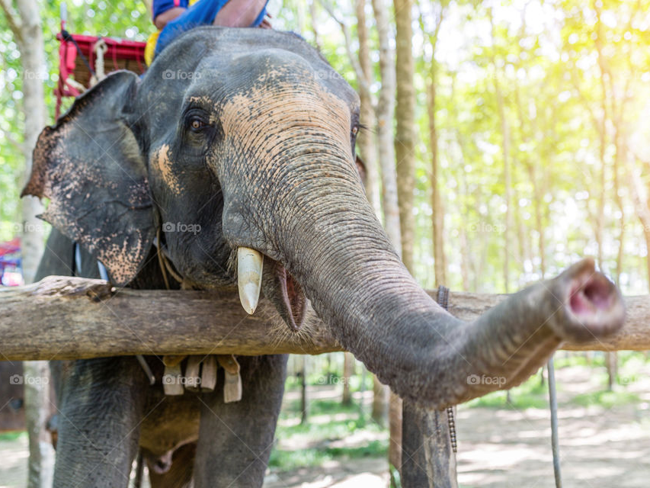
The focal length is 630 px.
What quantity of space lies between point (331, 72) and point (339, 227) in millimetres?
1074

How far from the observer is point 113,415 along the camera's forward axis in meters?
2.93

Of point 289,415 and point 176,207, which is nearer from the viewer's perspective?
point 176,207

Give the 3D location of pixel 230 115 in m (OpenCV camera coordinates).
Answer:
(-0.35, -0.48, 2.35)

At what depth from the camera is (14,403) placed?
301 inches

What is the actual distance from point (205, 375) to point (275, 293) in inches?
38.8

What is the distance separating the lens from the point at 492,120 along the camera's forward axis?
18578mm

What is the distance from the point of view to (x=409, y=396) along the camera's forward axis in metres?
1.39

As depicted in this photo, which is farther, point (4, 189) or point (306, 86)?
point (4, 189)

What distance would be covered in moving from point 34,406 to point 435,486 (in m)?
4.81

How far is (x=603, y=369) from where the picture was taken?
23.0 metres

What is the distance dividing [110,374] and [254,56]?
165 centimetres

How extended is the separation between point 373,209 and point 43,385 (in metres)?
5.25

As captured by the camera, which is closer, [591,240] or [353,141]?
[353,141]

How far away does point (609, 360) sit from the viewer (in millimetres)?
14075

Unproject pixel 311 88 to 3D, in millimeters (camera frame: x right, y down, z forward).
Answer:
(-51, -574, 2318)

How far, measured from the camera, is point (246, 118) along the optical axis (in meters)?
2.28

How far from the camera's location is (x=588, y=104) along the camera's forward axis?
1374 centimetres

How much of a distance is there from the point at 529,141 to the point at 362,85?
11.1 meters

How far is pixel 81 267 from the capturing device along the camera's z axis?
338 centimetres

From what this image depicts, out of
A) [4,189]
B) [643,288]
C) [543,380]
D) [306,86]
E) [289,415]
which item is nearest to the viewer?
[306,86]

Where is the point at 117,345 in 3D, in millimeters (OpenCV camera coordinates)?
(-835, 407, 2516)

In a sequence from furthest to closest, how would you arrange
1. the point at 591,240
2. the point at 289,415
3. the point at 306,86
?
1. the point at 591,240
2. the point at 289,415
3. the point at 306,86
